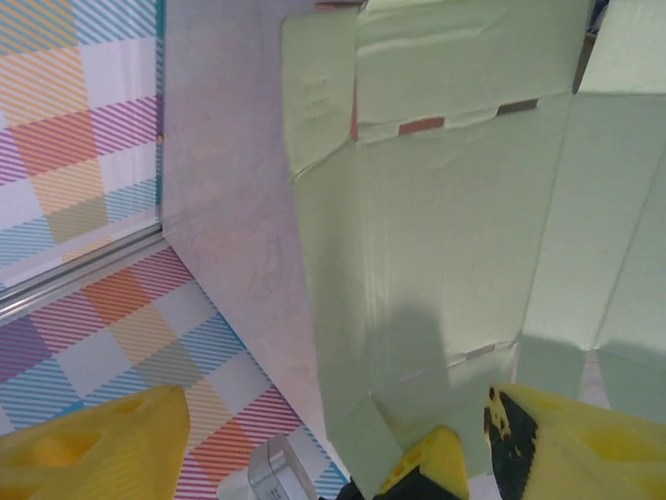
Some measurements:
the surface at <58, 36> distance from the surface at <91, 388>: 53 centimetres.
camera depth of the surface at <135, 51>: 48 centimetres.
depth order the surface at <407, 219> vs the surface at <178, 446> - farther: The surface at <407, 219>.
estimated depth of the surface at <359, 386>: 22 centimetres.
the surface at <608, 276> depth from viewpoint: 23 centimetres.
the surface at <91, 388> distance to camera: 67 centimetres.
